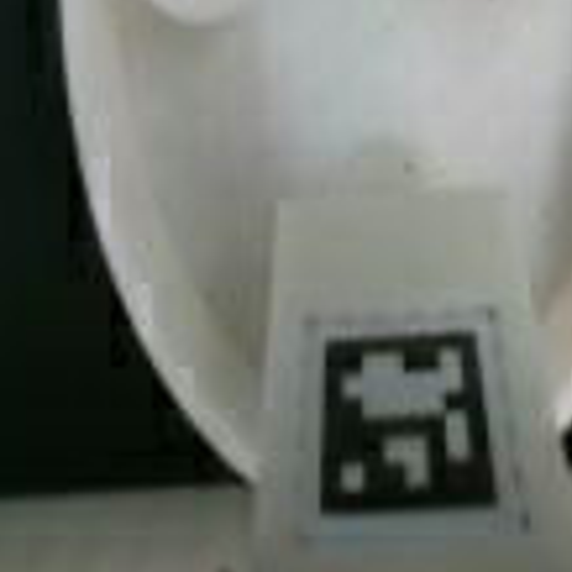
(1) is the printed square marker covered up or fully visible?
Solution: fully visible
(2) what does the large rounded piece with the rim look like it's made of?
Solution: plastic, by the look of it
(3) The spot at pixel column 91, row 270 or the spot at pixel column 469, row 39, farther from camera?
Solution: spot at pixel column 91, row 270
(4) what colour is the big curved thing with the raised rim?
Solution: white or off-white
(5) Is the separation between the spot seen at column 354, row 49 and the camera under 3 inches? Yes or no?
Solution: No.
